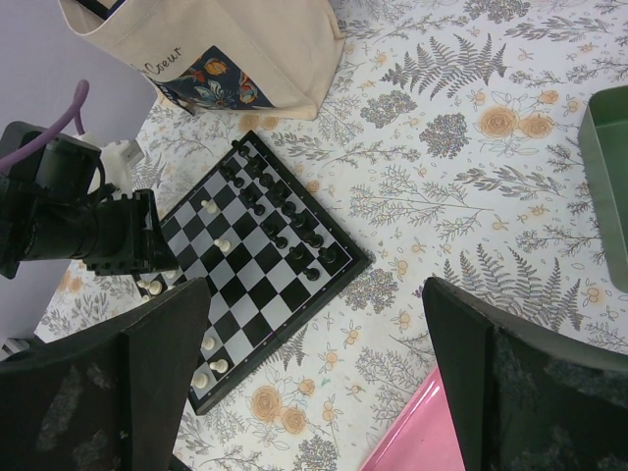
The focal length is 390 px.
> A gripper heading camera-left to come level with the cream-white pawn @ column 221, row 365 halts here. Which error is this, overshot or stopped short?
Stopped short.
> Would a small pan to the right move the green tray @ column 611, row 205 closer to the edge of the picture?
No.
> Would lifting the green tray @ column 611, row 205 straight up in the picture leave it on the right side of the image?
Yes.
